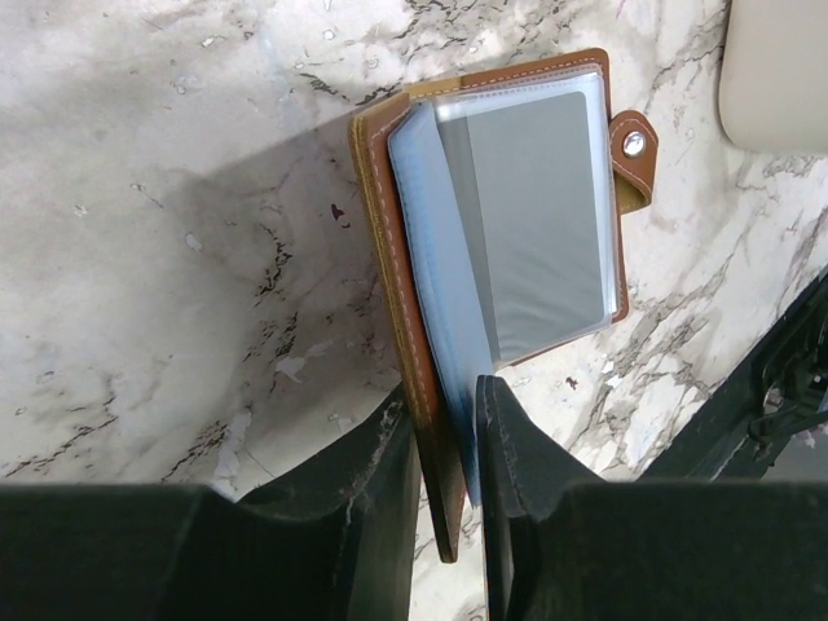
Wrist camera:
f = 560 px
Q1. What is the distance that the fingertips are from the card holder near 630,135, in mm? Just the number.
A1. 127

